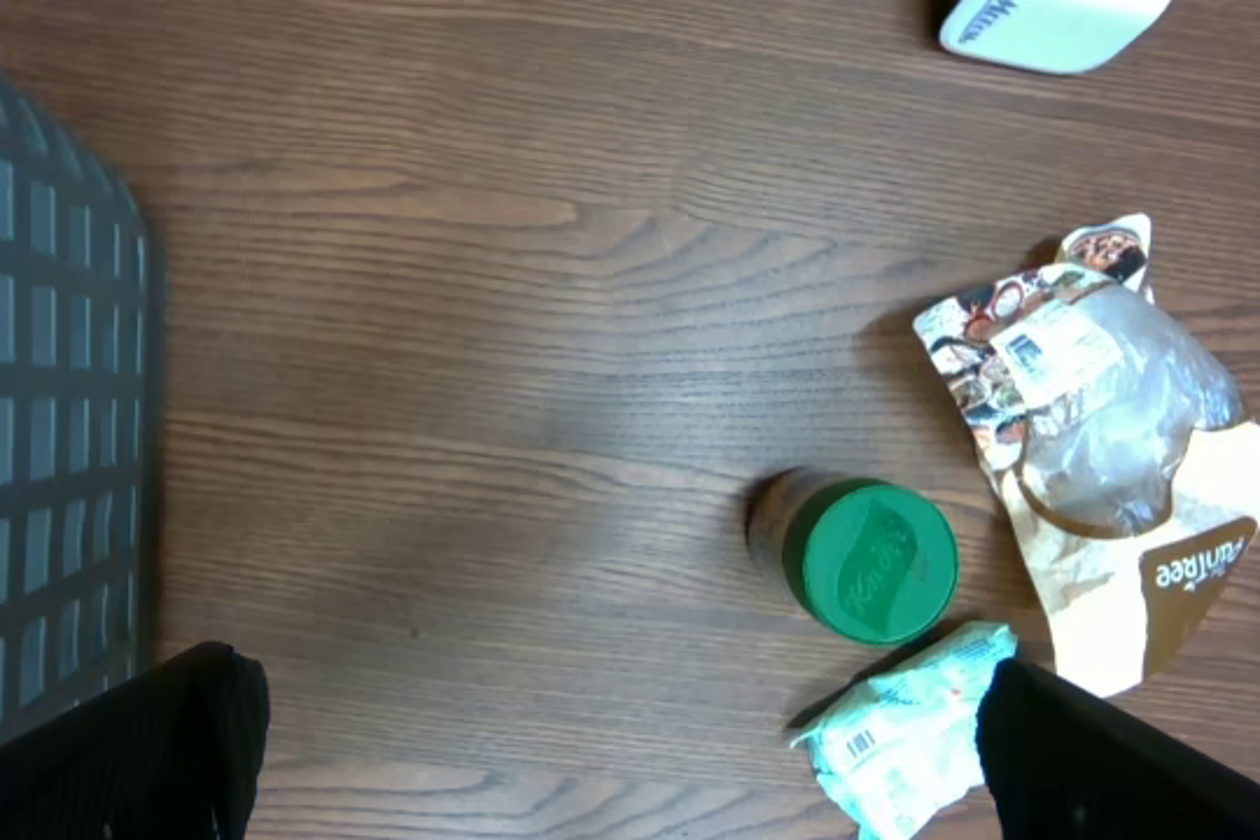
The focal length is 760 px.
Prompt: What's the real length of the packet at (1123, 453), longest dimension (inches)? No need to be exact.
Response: around 7 inches

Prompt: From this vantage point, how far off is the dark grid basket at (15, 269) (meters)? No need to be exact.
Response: around 0.22 meters

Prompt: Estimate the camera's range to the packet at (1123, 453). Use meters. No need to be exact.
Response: around 0.36 meters

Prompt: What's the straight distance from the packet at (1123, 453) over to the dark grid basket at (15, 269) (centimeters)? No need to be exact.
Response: around 45 centimeters

